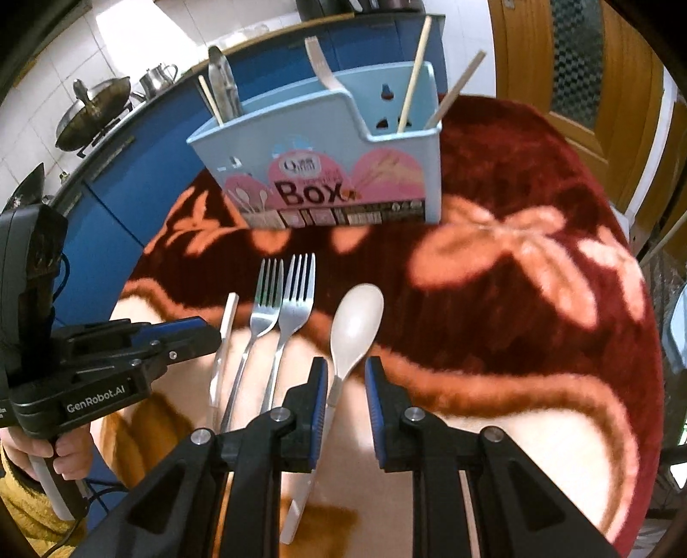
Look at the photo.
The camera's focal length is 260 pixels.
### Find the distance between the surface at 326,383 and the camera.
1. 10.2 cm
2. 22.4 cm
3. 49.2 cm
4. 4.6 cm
1

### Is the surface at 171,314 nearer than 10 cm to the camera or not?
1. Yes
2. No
2

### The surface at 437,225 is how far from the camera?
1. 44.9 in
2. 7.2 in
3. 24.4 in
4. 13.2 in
2

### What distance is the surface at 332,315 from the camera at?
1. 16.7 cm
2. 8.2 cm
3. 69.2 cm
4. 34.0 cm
1

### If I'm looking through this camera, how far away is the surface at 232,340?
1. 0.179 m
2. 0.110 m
1

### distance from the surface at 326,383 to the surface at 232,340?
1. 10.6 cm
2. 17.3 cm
1

